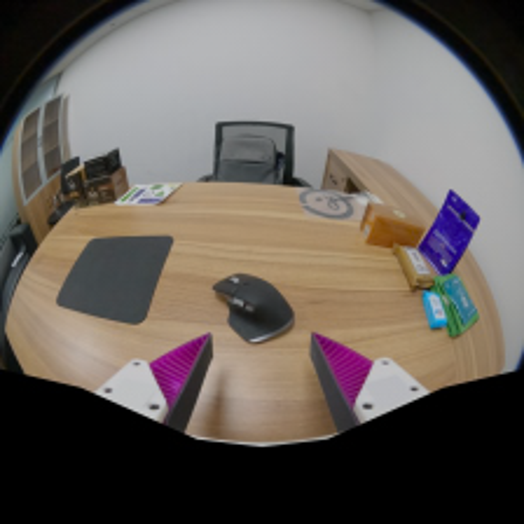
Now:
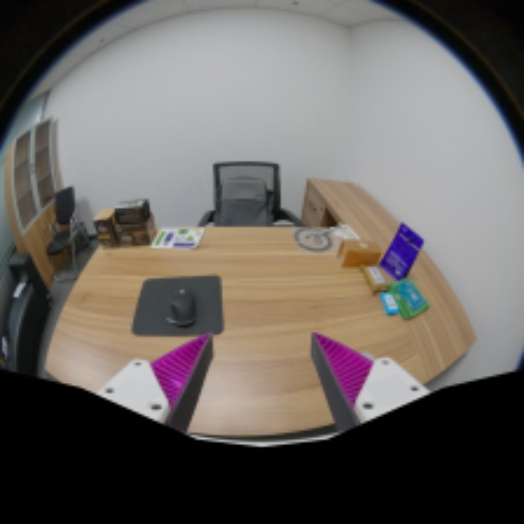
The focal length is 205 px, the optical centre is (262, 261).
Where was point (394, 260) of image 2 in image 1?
[439, 244]
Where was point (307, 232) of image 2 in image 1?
[319, 194]
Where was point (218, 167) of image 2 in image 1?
[221, 126]
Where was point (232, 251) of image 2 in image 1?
[205, 208]
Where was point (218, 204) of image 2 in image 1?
[216, 165]
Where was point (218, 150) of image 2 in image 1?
[230, 117]
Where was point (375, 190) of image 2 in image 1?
[406, 169]
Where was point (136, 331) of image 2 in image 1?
[60, 300]
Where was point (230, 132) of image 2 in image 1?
[244, 97]
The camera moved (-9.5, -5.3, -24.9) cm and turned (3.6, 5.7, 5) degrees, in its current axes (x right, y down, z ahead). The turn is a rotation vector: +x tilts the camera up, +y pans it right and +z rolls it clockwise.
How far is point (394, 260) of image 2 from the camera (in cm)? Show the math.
Match in image 1: (439, 244)
Lens distortion: too large to triangulate
Depth by eye ≈ 66.0 cm
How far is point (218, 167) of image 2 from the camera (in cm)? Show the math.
Match in image 1: (221, 126)
Lens distortion: too large to triangulate
Depth by eye ≈ 118.2 cm
